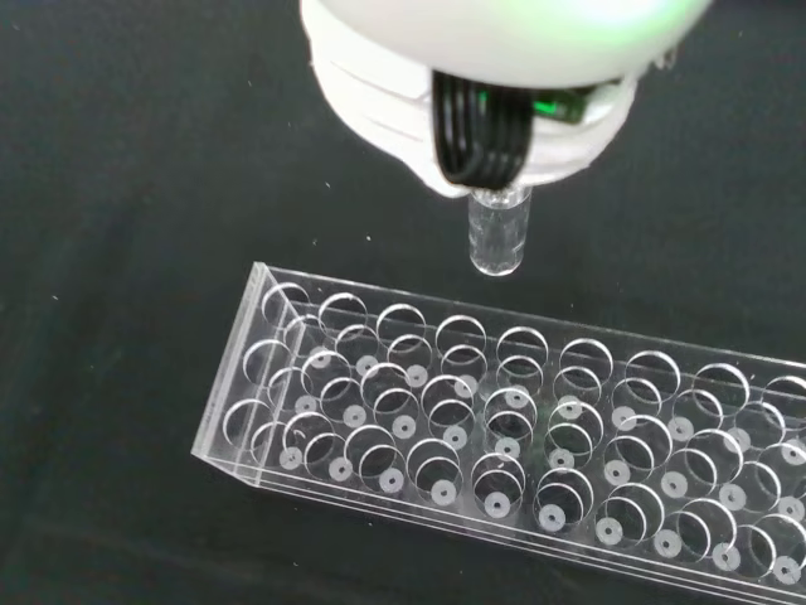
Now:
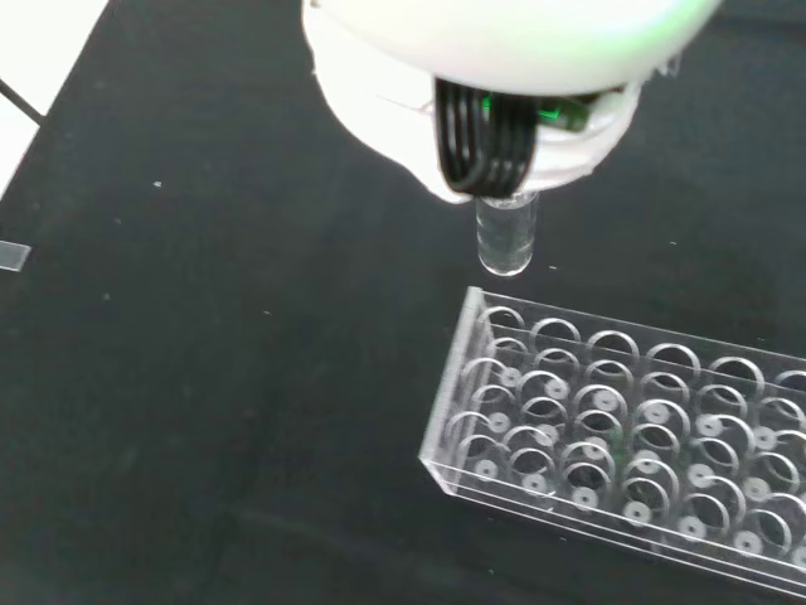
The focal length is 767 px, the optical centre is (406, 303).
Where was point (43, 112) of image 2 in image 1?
out of view
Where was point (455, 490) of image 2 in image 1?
[256, 482]
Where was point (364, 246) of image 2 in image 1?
[166, 222]
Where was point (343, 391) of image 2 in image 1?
[139, 381]
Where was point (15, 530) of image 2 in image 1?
out of view
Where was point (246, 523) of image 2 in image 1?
[29, 532]
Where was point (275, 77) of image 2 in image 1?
[69, 38]
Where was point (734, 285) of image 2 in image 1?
[544, 253]
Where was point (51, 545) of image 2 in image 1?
out of view
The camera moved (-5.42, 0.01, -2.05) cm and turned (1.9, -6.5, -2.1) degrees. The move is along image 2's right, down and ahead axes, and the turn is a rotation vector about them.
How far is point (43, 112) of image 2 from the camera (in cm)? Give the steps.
Match in image 1: out of view, so can't triangulate
Depth by eye ≈ 54.2 cm
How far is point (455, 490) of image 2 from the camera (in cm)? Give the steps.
Match in image 1: (256, 482)
Lens distortion: small
Corrected for the turn = (256, 482) rotated by (-1.9, 6.5, 2.1) degrees = (337, 502)
Disparity in x = 337 − 455 = -118 px
Pixels from centre = 337 − 406 = -69 px
Depth = (focal length × move right − pixels from centre × move ahead) ÷ disparity = (767 × (-5.42) − (-69) × (-2.05)) ÷ (-118) = (-4157.14 − 141.45) ÷ (-118) = -4298.59 ÷ (-118) = 36.4 cm
